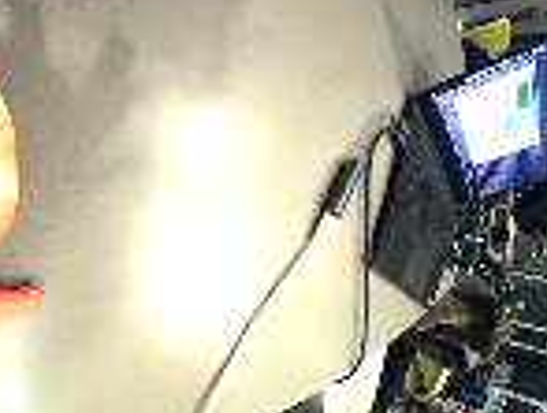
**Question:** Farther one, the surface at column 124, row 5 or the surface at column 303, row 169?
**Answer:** The surface at column 303, row 169

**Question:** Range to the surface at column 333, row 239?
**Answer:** 29.0 cm

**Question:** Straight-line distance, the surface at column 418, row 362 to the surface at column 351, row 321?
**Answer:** 287.9 cm

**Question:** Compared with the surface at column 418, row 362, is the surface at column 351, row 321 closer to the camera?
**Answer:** Yep

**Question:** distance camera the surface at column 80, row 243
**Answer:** 12.8 cm

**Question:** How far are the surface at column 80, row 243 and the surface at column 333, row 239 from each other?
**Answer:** 23.2 cm

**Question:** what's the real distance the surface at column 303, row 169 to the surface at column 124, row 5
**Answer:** 18.5 cm

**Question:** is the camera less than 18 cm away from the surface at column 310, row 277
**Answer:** Nope

